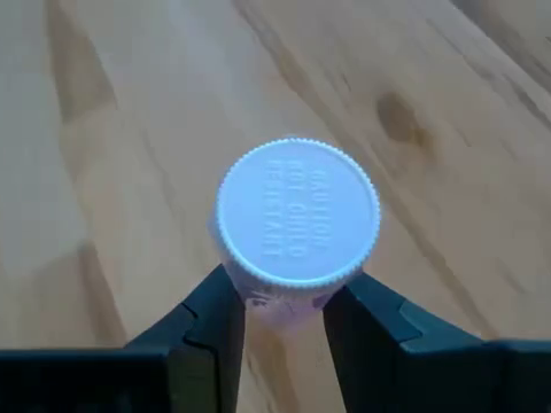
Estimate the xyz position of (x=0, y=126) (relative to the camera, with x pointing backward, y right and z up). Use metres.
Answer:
(-0.195, -0.153, 0.044)

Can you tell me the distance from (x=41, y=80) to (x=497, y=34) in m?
0.247

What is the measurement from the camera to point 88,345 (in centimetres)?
15.2

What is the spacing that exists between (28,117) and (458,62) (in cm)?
22.9

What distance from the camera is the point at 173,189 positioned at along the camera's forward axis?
176 mm

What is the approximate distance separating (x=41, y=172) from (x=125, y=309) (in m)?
0.087

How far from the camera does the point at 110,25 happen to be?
0.216 m

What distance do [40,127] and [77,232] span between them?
6.8 centimetres

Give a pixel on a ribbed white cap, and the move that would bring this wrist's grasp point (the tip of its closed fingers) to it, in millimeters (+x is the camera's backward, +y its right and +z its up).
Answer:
(299,218), offset (49, 1, 17)

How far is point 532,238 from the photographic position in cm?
15.9

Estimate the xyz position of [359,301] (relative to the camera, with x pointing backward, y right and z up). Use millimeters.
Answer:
(-77, 17, -19)

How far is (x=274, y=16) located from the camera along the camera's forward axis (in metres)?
0.209

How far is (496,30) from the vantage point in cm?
19.6

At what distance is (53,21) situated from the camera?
22.1 cm

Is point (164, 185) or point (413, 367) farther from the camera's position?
point (164, 185)

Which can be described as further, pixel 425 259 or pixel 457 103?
pixel 457 103

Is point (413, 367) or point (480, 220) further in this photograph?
point (480, 220)

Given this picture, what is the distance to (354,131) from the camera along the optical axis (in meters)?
0.181
